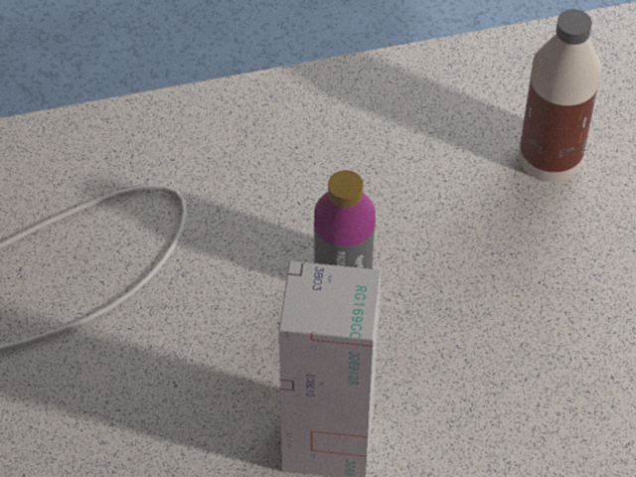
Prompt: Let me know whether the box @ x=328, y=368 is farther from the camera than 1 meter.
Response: Yes

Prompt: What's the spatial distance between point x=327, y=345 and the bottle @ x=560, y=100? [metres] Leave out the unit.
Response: 0.4

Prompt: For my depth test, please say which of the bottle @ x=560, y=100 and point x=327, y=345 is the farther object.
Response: bottle @ x=560, y=100

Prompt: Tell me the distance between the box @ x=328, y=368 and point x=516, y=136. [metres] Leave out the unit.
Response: 0.4

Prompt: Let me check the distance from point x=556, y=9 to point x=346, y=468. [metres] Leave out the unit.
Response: 1.4

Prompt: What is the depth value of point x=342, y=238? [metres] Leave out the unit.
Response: 1.5

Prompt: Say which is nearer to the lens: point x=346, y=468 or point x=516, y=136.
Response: point x=346, y=468

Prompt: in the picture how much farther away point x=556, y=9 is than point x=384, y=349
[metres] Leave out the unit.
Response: 1.2

